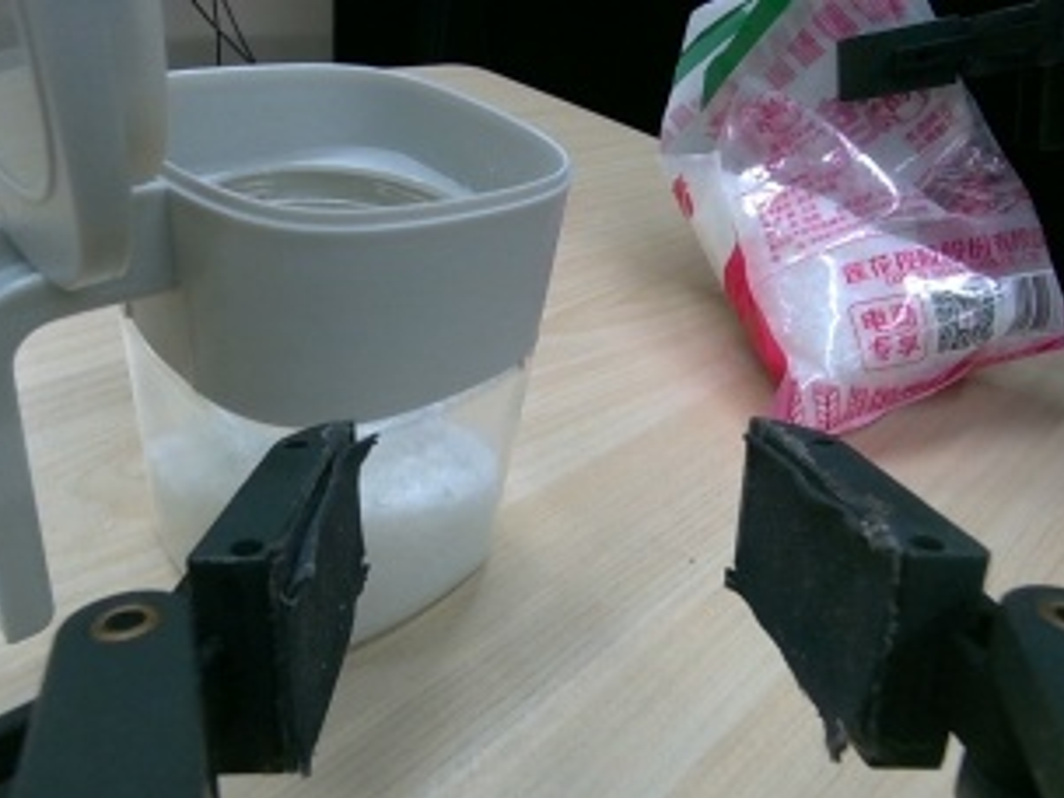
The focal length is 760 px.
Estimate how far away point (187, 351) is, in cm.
12.3
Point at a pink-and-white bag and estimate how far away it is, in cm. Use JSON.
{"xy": [873, 225], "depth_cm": 28.1}
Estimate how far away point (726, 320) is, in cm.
33.2
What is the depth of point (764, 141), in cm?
30.0
